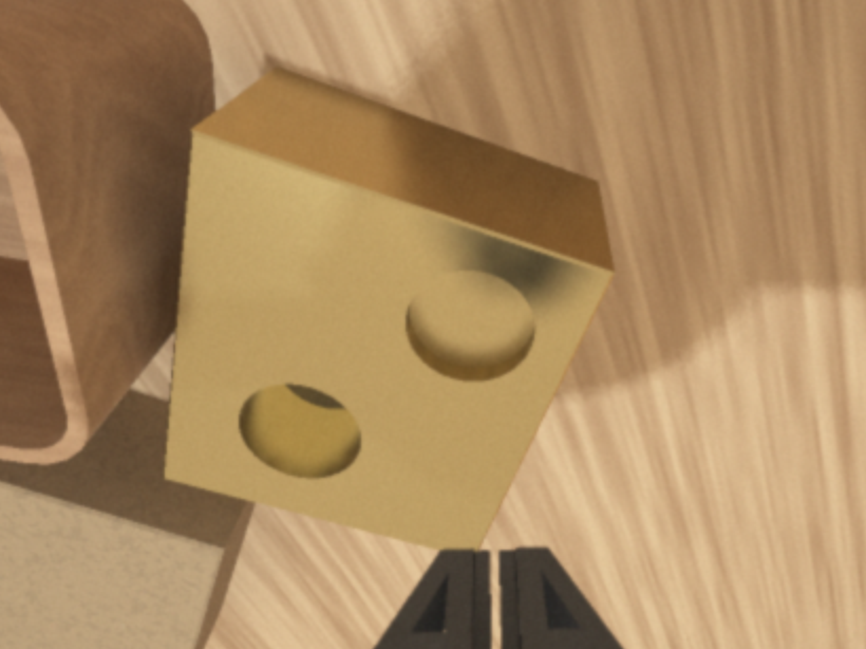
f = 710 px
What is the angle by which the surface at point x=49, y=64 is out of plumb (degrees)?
about 0 degrees
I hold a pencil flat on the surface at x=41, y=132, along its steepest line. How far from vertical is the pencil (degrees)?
about 0 degrees
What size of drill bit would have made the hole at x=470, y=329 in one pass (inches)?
about 0.9 in
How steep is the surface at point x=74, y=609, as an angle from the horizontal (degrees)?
about 0 degrees
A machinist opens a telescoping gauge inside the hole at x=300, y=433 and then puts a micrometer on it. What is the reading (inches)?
about 0.9 in
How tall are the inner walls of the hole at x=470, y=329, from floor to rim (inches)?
about 0.2 in
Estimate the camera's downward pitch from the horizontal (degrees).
about 58 degrees
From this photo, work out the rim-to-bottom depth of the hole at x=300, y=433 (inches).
about 0.9 in
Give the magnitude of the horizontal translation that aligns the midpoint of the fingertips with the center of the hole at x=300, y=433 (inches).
about 1.6 in
